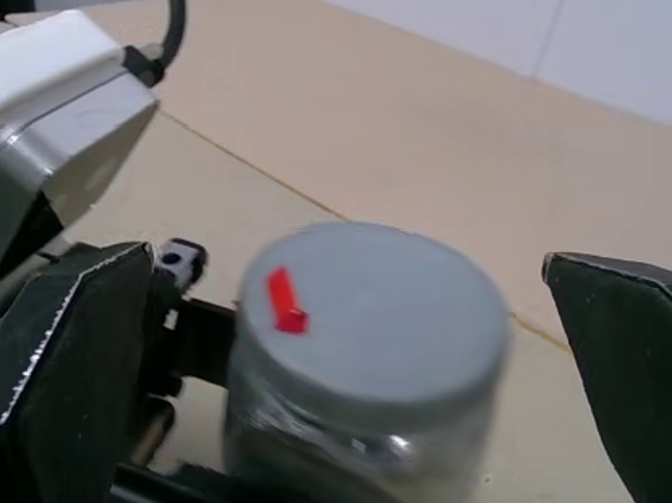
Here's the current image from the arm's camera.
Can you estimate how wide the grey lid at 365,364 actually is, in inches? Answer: ~2.3 inches
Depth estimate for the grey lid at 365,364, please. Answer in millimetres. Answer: ~130 millimetres
